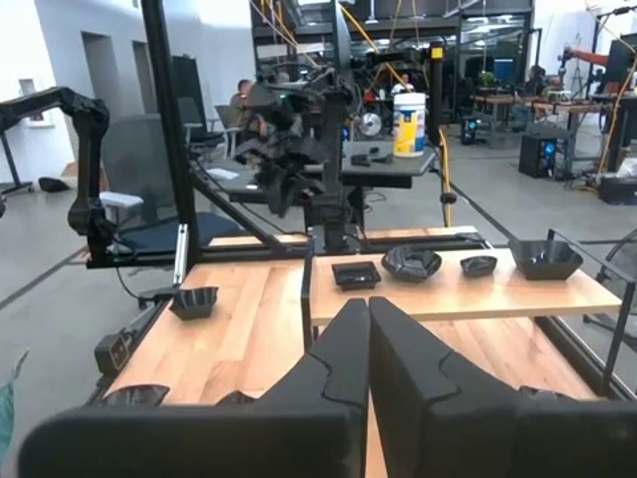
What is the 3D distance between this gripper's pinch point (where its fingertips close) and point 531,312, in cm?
49.2

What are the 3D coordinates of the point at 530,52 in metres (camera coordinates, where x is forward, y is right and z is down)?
(5.015, 2.510, -2.208)

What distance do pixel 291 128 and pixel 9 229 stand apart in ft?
14.707

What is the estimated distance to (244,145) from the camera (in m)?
0.705

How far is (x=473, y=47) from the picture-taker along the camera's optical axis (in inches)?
204.57

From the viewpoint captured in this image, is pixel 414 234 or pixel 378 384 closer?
pixel 378 384

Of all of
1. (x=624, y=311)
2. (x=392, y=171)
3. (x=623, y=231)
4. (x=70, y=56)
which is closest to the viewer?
(x=624, y=311)

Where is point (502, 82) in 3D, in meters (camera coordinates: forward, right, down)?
(5.235, 2.268, -1.921)

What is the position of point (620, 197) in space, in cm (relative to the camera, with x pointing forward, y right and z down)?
(362.6, 260.9, -36.1)

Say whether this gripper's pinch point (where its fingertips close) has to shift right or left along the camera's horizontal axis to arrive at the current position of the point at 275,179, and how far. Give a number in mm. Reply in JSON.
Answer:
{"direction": "left", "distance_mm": 86}

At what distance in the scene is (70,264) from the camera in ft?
10.897

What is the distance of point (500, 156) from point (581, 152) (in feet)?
3.915

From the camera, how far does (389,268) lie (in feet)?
1.985

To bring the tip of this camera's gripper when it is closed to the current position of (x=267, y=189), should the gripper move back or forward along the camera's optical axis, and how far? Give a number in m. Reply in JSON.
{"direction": "forward", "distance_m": 0.641}

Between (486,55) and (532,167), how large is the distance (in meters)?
1.496

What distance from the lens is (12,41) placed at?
480.4 centimetres

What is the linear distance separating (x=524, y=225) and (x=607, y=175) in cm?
97.1

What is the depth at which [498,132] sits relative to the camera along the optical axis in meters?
5.732

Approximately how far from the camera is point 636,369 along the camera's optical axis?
70.71 inches

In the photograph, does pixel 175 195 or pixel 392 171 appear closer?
pixel 175 195

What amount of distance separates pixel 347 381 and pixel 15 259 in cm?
414.0

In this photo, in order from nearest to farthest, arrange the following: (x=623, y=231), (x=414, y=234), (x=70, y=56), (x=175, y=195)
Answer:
1. (x=175, y=195)
2. (x=414, y=234)
3. (x=623, y=231)
4. (x=70, y=56)

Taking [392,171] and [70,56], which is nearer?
[392,171]

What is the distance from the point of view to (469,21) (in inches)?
201.31

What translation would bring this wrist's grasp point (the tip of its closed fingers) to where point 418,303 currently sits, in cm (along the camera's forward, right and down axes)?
(44.0, 11.6, 6.3)

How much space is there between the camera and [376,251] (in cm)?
106.3

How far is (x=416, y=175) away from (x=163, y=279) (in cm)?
78.7
